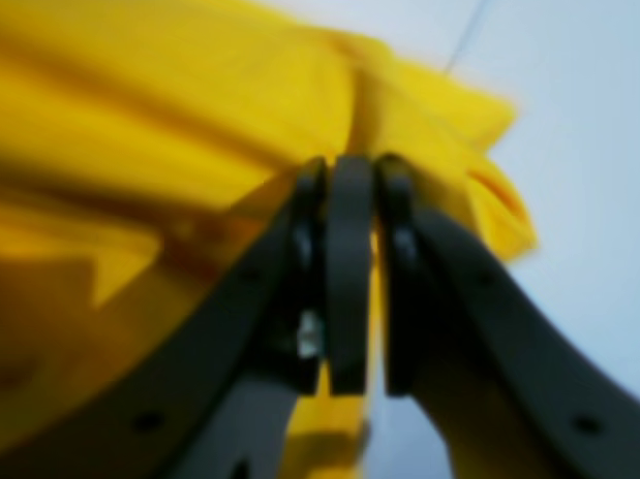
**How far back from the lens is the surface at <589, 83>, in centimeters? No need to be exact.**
23 cm.

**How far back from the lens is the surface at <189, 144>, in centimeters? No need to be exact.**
16 cm.

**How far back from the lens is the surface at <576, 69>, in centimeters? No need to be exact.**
23 cm.

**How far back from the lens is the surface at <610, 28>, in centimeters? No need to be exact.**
23 cm.

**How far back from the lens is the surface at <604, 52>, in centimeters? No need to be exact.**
23 cm.

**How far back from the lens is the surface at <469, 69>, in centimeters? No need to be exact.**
21 cm.

